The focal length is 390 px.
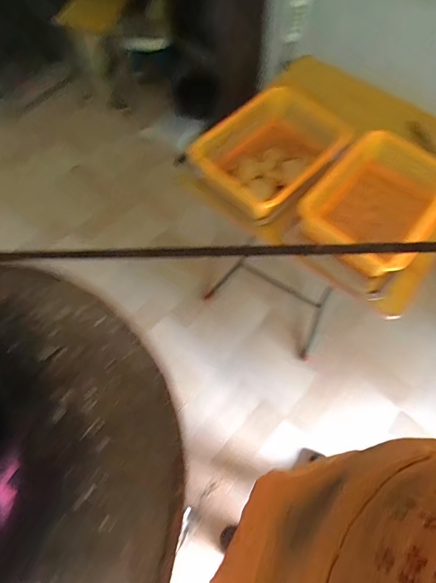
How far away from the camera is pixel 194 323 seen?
4.683ft

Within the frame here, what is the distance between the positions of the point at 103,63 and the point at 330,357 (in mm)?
2234

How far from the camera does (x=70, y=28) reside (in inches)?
91.04

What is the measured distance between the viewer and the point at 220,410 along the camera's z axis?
1393 mm

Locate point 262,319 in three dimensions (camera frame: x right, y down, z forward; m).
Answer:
(0.176, 0.111, 1.497)

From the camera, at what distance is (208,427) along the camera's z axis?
54.03 inches

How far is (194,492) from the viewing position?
1.324 meters

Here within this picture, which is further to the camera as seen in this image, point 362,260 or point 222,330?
point 222,330

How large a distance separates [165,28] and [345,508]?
247.8cm

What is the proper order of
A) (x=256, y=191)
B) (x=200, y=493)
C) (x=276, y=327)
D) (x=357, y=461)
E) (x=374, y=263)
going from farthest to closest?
1. (x=276, y=327)
2. (x=200, y=493)
3. (x=256, y=191)
4. (x=374, y=263)
5. (x=357, y=461)

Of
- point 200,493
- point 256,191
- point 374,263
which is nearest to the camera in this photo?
point 374,263

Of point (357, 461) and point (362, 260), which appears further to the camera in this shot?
point (362, 260)

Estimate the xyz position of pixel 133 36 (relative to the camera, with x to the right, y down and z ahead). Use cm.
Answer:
(-49.0, -148.3, 229.0)

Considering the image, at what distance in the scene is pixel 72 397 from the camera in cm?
55.8

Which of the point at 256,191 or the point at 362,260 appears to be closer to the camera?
the point at 362,260

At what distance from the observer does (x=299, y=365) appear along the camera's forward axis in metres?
1.485

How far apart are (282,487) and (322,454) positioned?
2.763 ft

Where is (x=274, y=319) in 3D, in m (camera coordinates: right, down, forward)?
(0.221, 0.112, 1.504)

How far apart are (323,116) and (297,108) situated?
77mm

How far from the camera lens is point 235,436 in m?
1.385

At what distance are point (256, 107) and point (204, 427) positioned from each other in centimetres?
104.7

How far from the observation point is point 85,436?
0.544 metres

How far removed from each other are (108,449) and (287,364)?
1.017m
